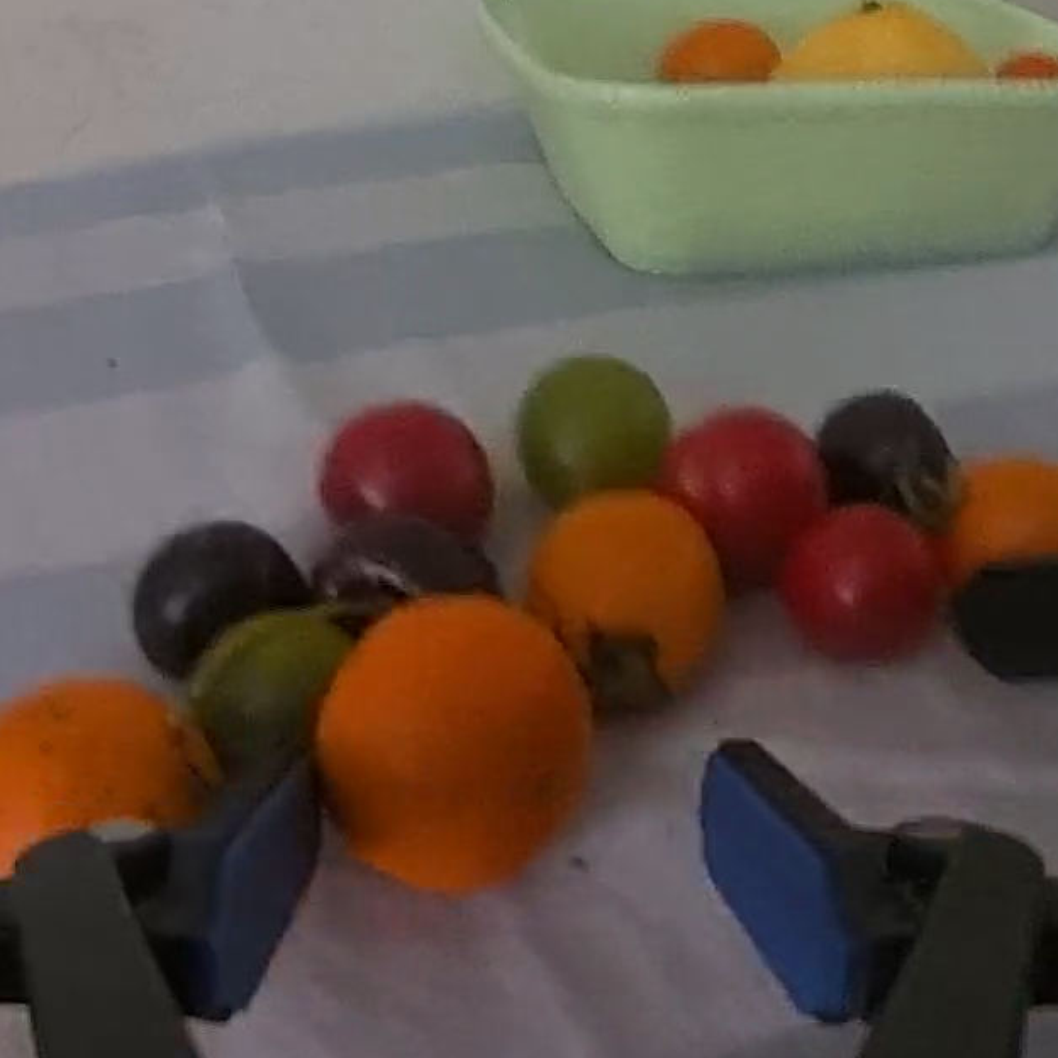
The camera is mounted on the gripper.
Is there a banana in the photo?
No, there is no banana in view.
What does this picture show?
It shows a gripper in front of colourful round produce on a striped cloth, with a light green container of more produce behind.
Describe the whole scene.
A group of round orange, red, green and dark purple fruits or vegetables lies on a pale cloth with grey-blue stripes. Behind them is a light green container with some orange and yellow pieces inside. Two gripper fingers with blue pads reach in from the bottom of the view.
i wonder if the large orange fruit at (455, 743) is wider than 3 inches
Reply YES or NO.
NO
